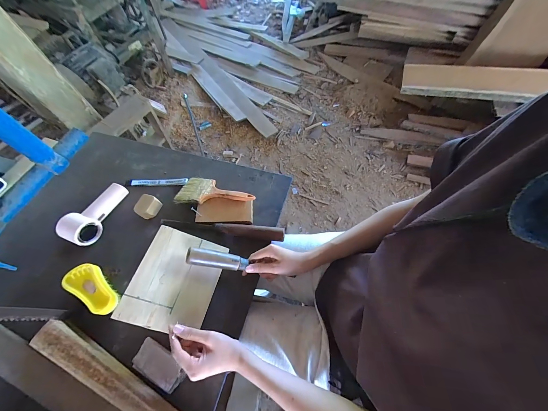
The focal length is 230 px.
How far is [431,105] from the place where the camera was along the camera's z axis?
1.65m

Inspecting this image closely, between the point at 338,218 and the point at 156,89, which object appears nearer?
the point at 338,218

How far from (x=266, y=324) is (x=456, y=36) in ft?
7.67

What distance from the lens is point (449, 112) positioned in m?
1.61

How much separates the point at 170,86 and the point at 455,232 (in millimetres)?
2362

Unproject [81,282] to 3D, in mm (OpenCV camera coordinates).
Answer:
(-386, 155, 465)

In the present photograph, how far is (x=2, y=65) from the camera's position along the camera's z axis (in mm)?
852

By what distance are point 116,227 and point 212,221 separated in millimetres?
244

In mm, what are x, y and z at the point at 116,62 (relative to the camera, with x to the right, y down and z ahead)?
(-913, -832, 1352)

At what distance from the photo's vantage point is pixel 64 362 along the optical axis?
0.39m

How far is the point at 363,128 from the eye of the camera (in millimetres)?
1766

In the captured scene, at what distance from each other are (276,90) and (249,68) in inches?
16.00

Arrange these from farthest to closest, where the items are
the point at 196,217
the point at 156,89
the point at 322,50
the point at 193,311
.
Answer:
the point at 322,50
the point at 156,89
the point at 196,217
the point at 193,311

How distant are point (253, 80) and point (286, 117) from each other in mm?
546

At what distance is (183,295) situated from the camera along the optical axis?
434mm

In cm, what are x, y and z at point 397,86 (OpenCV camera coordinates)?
(103.0, -98.9, 193.3)

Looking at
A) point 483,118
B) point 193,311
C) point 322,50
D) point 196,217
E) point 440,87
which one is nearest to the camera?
point 193,311

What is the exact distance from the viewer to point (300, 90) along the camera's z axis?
6.695 ft

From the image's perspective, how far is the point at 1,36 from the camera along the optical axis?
814 mm

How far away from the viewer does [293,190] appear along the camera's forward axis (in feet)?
4.98

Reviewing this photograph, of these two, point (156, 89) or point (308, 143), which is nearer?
point (308, 143)

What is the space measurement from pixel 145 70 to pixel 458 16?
7.801ft

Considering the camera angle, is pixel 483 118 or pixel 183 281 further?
pixel 483 118
